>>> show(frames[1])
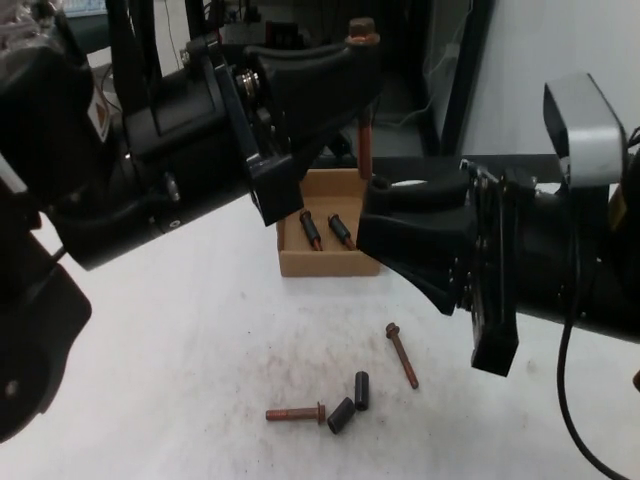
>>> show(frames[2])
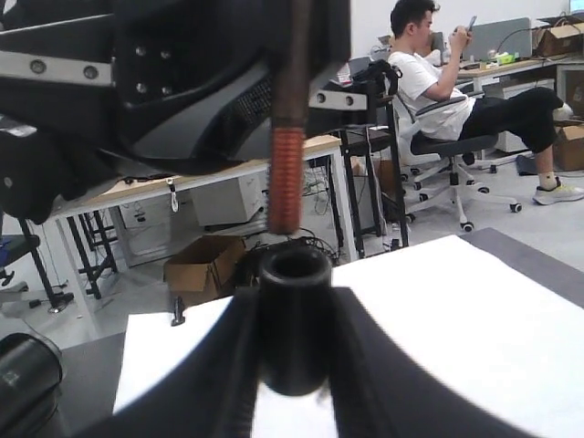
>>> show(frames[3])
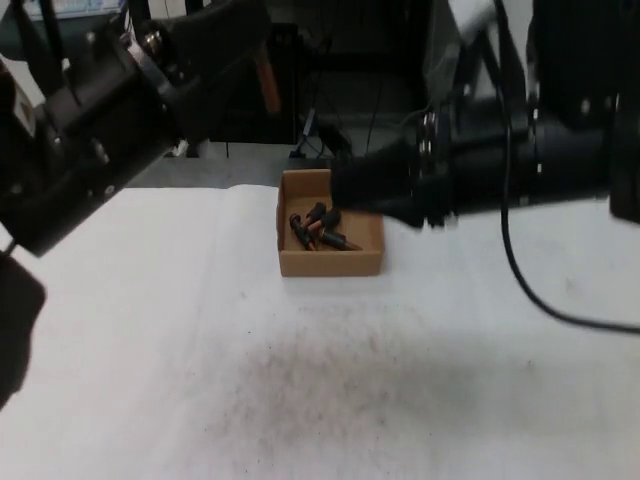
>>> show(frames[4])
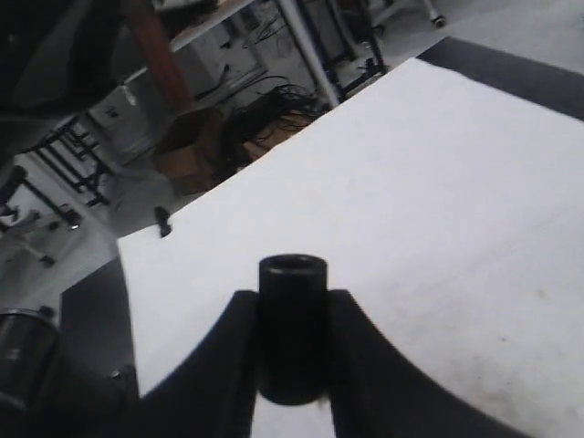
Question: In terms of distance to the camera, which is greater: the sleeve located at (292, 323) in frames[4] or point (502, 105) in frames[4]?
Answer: point (502, 105) in frames[4]

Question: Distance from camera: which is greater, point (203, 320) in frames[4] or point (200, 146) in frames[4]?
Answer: point (200, 146) in frames[4]

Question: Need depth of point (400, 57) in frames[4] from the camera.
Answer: 2.27 m

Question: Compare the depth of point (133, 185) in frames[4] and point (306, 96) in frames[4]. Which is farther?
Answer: point (133, 185) in frames[4]

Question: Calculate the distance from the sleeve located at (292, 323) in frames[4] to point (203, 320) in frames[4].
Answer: 0.47 m

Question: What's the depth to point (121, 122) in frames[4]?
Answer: 3.44 m

